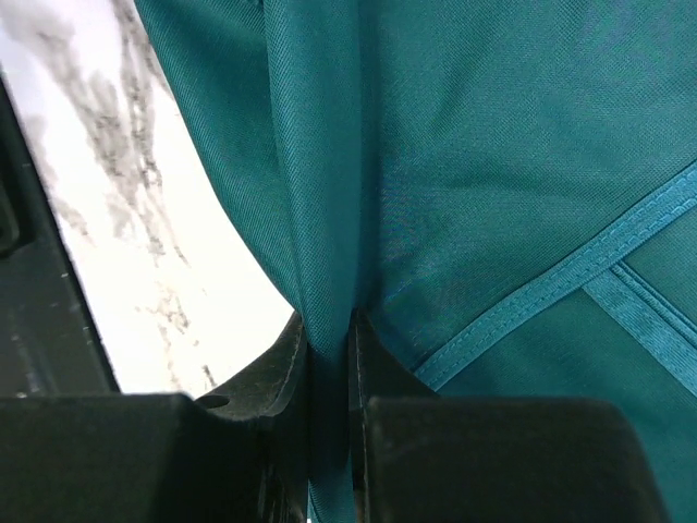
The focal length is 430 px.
**I wonder if pixel (169, 233) is further away from the camera than pixel (353, 365).**
yes

**I wonder if pixel (154, 224) is further away from the camera than pixel (477, 208).**
yes

**Quick one: depth of pixel (569, 218)?**
about 4.6 inches

**Quick one: depth of pixel (240, 124)?**
about 5.1 inches

**Tell me the distance from the camera to pixel (298, 269).**
about 4.5 inches

**Distance from pixel (569, 218) to pixel (169, 233)?**
about 6.2 inches

